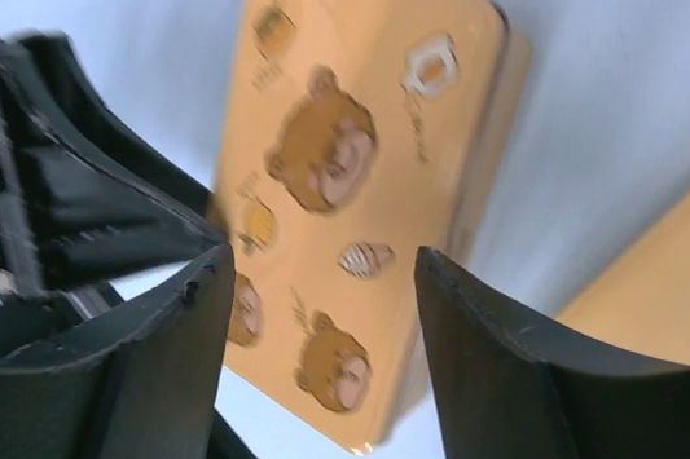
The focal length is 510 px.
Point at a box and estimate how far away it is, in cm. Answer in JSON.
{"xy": [376, 91], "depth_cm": 19.4}
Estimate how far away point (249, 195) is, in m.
0.232
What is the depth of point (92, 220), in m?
0.213
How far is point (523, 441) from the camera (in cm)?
6.9
